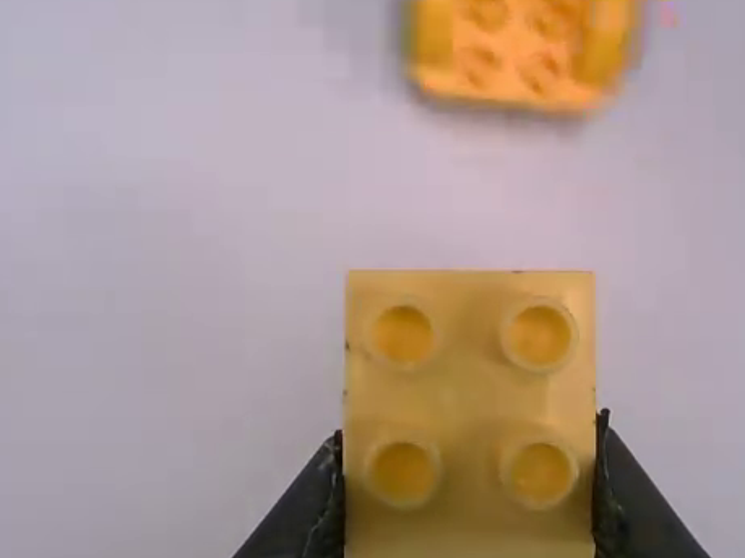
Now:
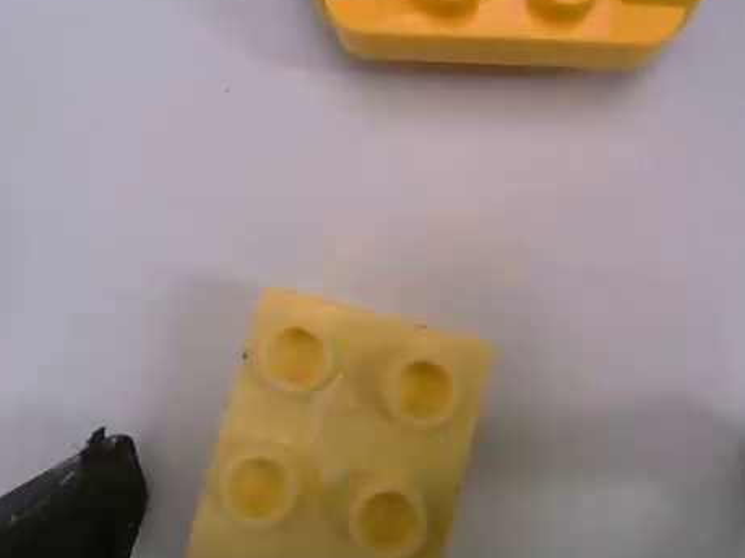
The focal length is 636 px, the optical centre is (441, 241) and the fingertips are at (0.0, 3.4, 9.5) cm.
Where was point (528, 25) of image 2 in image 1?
[527, 93]
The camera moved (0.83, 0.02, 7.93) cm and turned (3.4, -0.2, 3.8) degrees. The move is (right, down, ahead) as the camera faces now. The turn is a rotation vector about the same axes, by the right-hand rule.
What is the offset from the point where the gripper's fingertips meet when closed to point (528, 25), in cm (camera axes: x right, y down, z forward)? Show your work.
Match in image 1: (527, 93)
Lens distortion: small
Without the rotation = (527, 93) rotated by (-3.4, 0.2, -3.8) degrees = (520, 127)
Disparity in y = 127 - 25 = 102 px
Pixels from centre = 127 - 241 = -114 px
Depth = (focal length * move down - pixels from centre * move ahead) / disparity = (636 * 0.02 - (-114) * 7.93) / 102 = (12.72 - (-904.02)) / 102 = 916.74 / 102 = 9.0 cm
Right of the camera = (x - centre x) * depth / focal length = (528 - 441) * 9.0 / 636 = 1.2 cm
Down from the camera = (y - centre y) * depth / focal length = (25 - 241) * 9.0 / 636 = -3.1 cm
From the fingertips = (right, down, depth) - fingertips = (1.2, -3.1, 9.0) - (0.0, 3.4, 9.5) = (1.2, -6.5, -0.5) cm
Is that point where the fingertips would close? no
